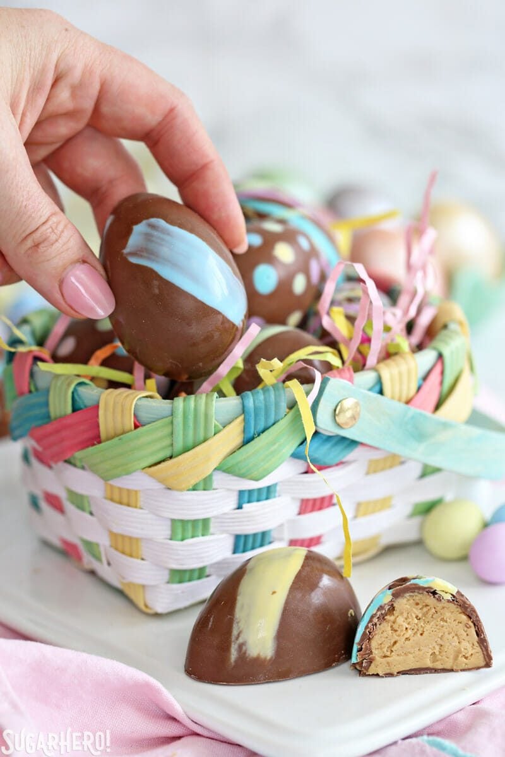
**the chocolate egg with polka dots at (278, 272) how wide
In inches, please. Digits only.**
1.7

